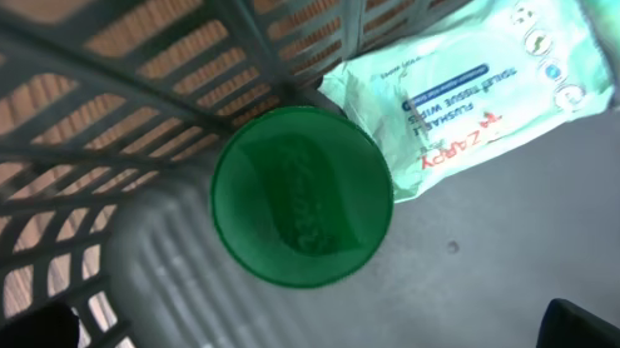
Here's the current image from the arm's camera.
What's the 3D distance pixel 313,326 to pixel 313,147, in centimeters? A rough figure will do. approx. 13 centimeters
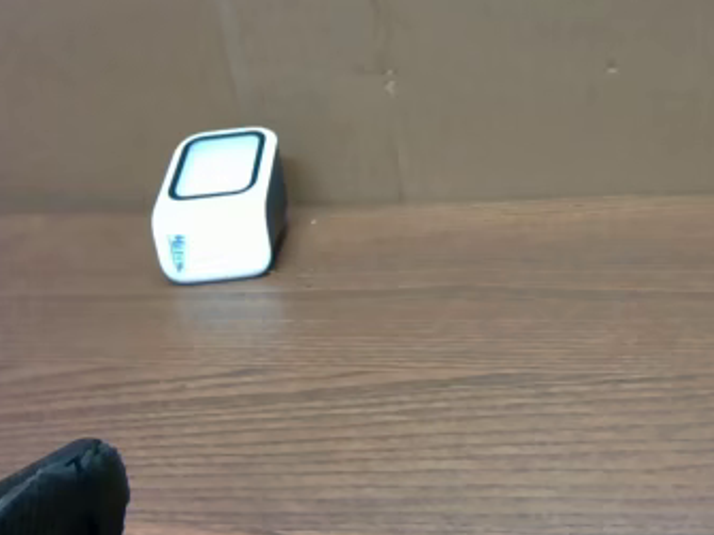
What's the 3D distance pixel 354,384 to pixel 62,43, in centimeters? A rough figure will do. approx. 47 centimeters
